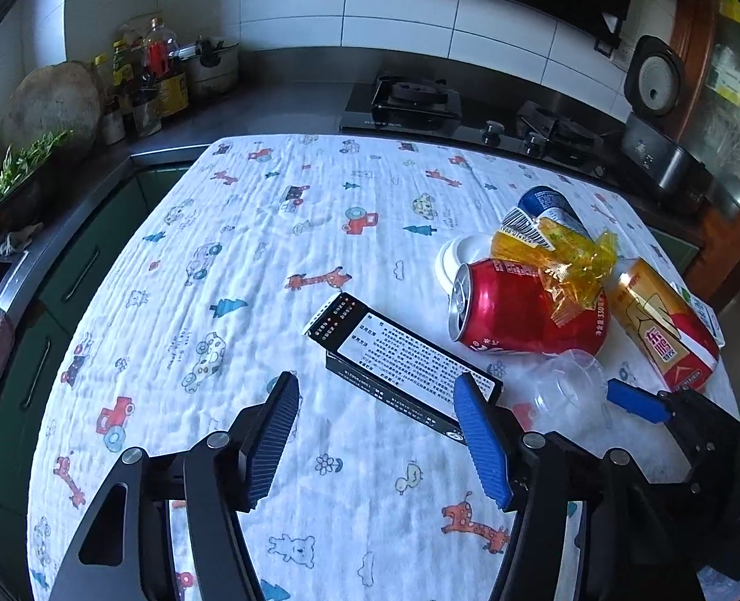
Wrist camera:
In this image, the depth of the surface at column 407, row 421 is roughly 182 millimeters.
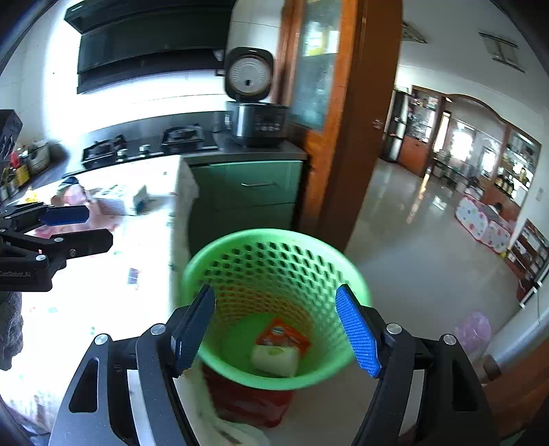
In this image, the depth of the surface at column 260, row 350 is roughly 352 millimeters.
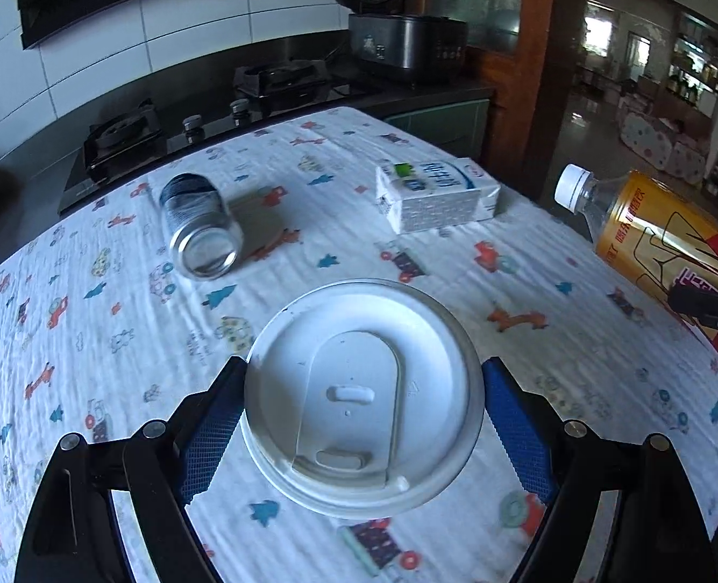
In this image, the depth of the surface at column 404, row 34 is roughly 602 millimeters.
